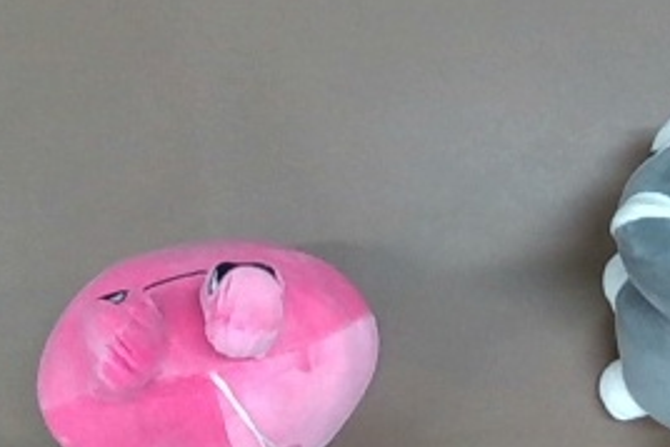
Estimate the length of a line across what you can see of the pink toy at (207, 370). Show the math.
Physical size ≈ 18.2 cm
Endpoints: (41, 370), (373, 370)
Size in the image = 373 − 41 = 332 px
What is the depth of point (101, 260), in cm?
63.3
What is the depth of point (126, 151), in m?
0.63
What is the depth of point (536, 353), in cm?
64.1
